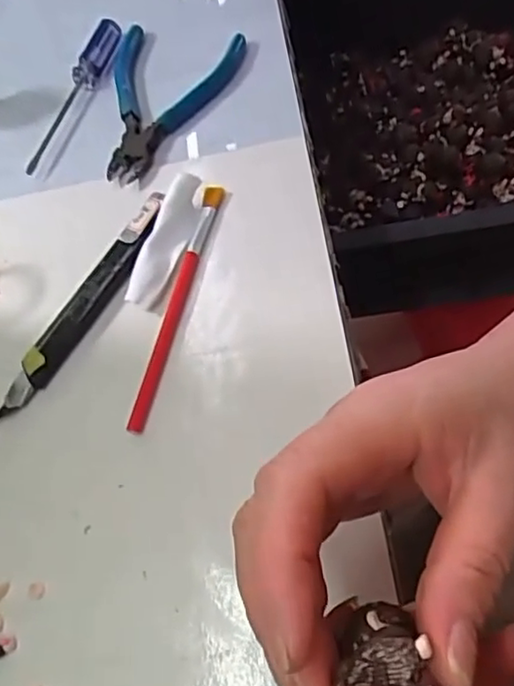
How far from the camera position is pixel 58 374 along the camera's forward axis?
12.53 inches

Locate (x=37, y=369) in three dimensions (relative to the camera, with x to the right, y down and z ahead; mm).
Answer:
(-105, 14, 319)

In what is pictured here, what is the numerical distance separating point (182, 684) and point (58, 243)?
0.232 meters

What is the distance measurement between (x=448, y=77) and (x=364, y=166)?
16.1 cm

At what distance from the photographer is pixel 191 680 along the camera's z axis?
23.9 cm

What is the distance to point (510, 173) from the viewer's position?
2.071 feet

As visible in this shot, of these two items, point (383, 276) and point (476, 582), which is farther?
point (383, 276)

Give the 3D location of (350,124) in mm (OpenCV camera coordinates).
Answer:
(106, -244, 740)

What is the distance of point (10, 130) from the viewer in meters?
0.424

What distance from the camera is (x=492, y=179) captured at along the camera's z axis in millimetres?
638

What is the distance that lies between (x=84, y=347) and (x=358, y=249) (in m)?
0.303

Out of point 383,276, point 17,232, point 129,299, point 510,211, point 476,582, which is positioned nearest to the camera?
point 476,582

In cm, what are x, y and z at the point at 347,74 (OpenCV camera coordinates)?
(11.2, -32.6, 81.4)

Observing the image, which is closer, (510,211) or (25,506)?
(25,506)

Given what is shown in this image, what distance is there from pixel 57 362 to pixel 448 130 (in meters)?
0.507

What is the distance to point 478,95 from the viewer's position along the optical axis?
696 millimetres

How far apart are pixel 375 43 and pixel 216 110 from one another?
1.565 feet

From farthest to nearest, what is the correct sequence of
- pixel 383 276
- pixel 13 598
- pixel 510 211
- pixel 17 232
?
pixel 383 276
pixel 510 211
pixel 17 232
pixel 13 598

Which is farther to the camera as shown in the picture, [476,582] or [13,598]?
[13,598]

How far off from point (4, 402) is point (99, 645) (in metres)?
0.125

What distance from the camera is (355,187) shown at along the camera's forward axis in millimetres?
677

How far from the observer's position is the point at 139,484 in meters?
0.285

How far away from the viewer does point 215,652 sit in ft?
0.792
